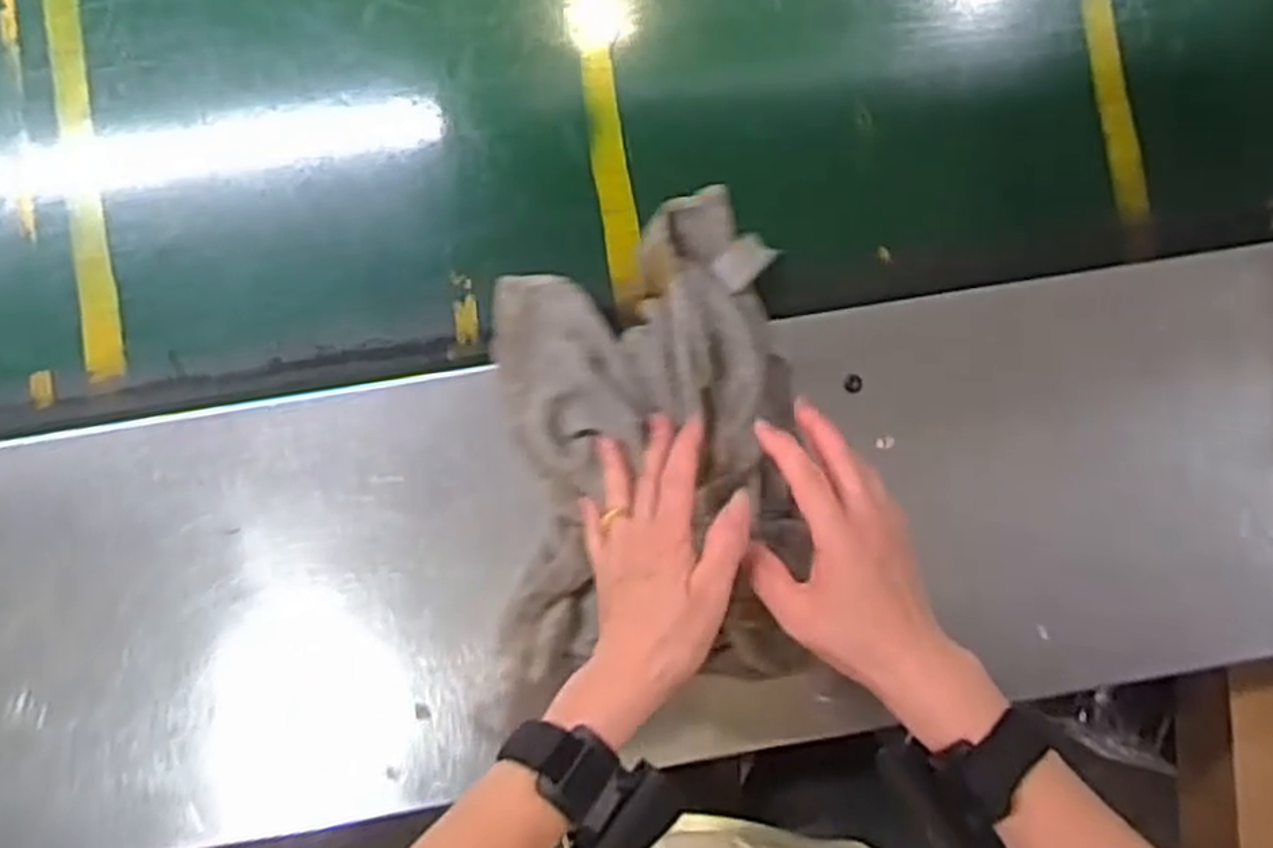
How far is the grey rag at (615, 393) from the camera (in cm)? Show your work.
Opposite edges: (706, 185), (726, 677)
True size ≈ 30.8 cm
Apparent size = √((726 - 706)² + (677 - 185)²) = 492 px
Focal length ≈ 950 px
Distance = focal length · true size / apparent size = 950 · 30.8 / 492 = 59.5 cm
